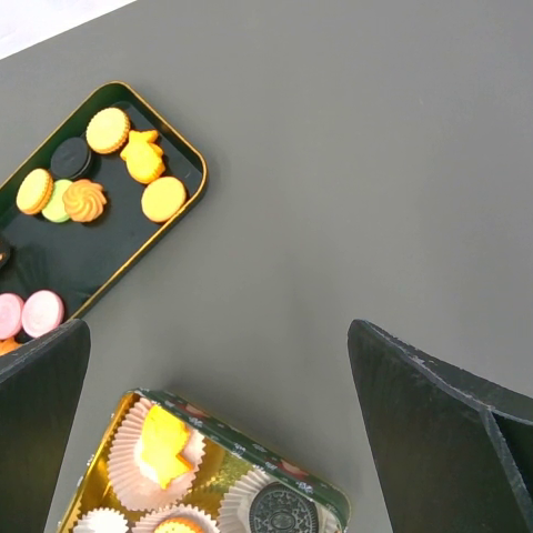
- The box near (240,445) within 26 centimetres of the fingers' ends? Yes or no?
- Yes.
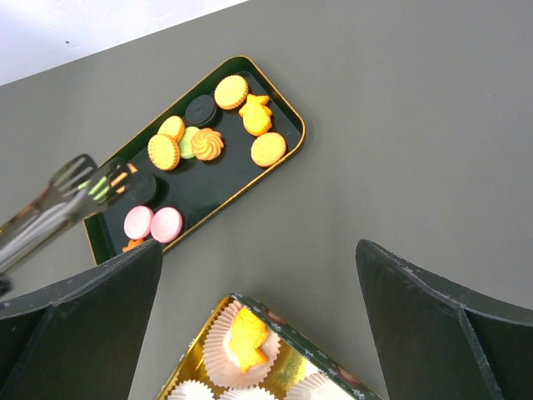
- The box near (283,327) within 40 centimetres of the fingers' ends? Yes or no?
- Yes.
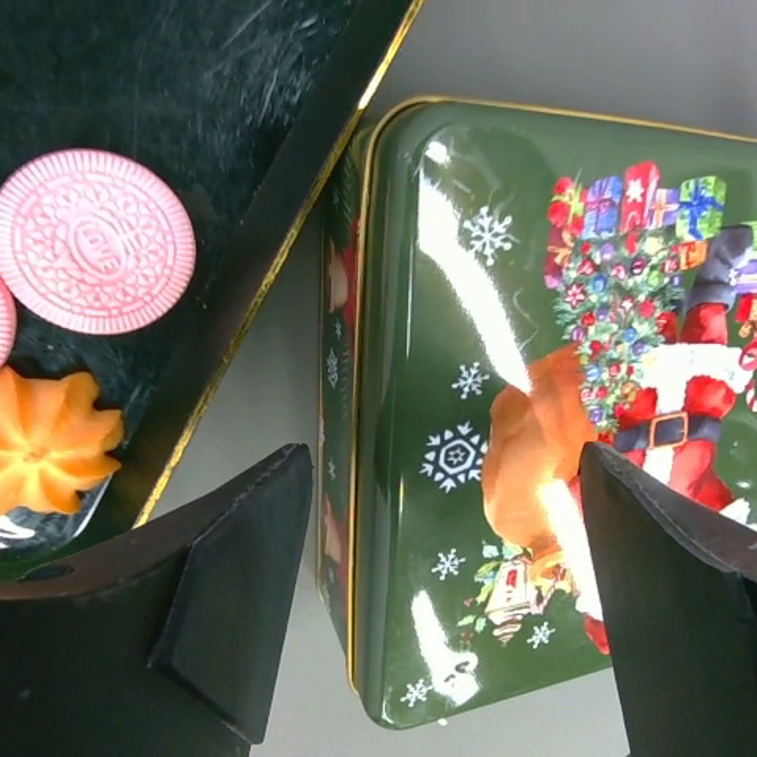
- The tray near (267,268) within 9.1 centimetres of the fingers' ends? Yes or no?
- Yes.
